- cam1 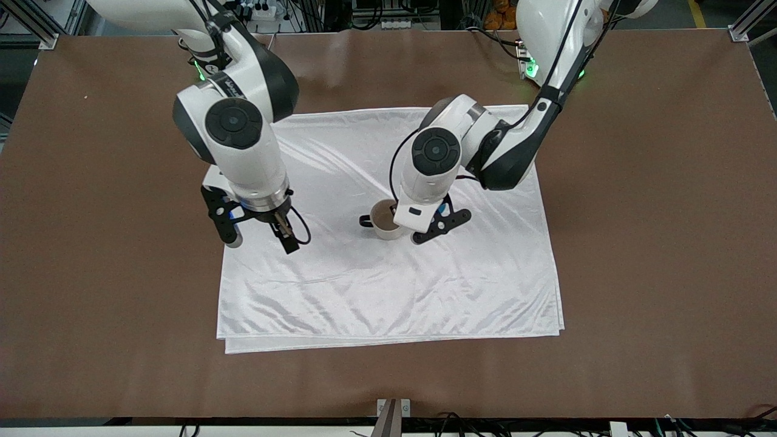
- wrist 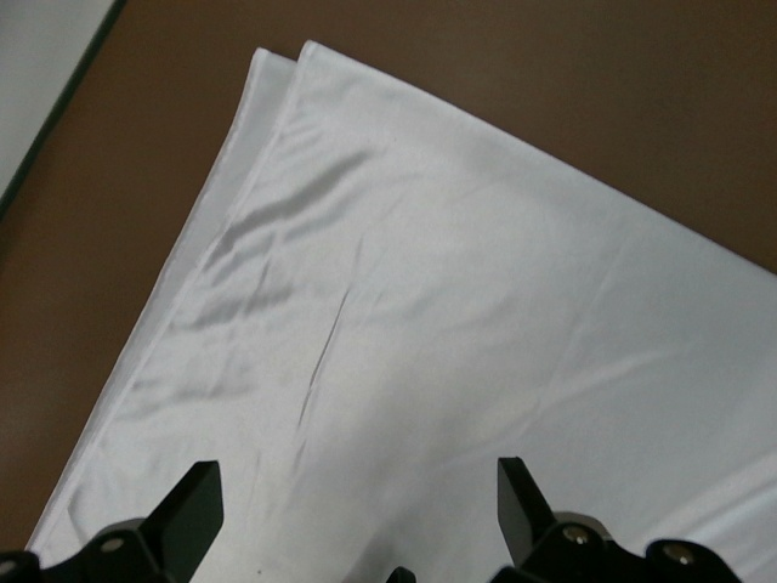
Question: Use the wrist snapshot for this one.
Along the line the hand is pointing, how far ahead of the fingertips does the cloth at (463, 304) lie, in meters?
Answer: 0.27

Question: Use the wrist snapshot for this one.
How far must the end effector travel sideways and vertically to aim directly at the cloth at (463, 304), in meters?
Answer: right 0.08 and up 0.02

